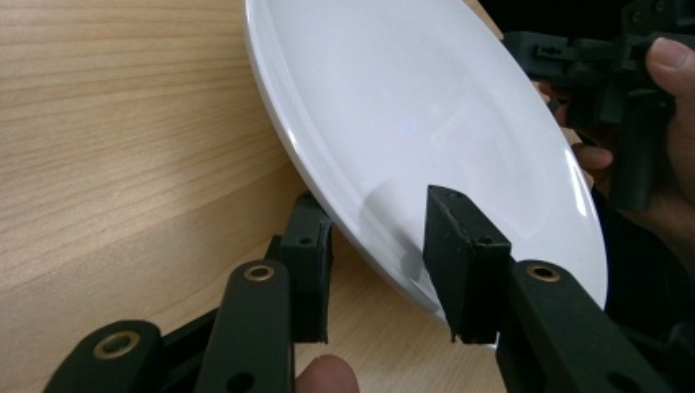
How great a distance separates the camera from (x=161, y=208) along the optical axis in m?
0.106

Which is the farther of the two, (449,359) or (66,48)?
(449,359)

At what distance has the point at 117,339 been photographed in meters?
0.056

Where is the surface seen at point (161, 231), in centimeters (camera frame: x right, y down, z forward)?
(-5.4, 1.0, 10.3)

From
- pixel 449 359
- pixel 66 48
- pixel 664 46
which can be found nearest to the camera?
pixel 66 48

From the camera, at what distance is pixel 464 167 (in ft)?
0.634

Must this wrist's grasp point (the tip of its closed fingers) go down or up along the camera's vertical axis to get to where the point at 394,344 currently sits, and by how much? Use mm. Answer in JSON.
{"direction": "down", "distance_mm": 48}

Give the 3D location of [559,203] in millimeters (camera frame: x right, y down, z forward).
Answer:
(131, 4, 218)

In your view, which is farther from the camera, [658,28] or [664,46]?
[658,28]

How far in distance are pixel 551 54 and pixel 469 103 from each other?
63 mm

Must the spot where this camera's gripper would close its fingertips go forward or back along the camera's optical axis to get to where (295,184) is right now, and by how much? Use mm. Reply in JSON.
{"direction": "forward", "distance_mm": 27}

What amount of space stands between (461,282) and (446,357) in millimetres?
83

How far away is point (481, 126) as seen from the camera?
0.722 feet

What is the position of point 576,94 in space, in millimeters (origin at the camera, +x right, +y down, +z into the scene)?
(162, -73, 250)

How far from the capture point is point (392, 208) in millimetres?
139

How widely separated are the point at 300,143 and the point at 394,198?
6.6cm

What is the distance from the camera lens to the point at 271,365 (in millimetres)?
49

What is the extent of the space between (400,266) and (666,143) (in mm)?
251

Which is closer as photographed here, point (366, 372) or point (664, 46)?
point (366, 372)

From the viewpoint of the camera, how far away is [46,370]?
0.079 meters

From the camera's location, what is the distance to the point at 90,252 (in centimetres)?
9.1

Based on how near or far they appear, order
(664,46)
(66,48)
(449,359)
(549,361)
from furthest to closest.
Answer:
(664,46)
(449,359)
(66,48)
(549,361)

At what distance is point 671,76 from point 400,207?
0.197m

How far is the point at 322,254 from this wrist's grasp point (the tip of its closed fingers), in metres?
0.037

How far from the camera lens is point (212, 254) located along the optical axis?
0.359 ft

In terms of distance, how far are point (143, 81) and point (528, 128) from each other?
8.76 inches

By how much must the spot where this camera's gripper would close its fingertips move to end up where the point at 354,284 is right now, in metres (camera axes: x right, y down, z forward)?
(-0.007, 0.026, 0.022)
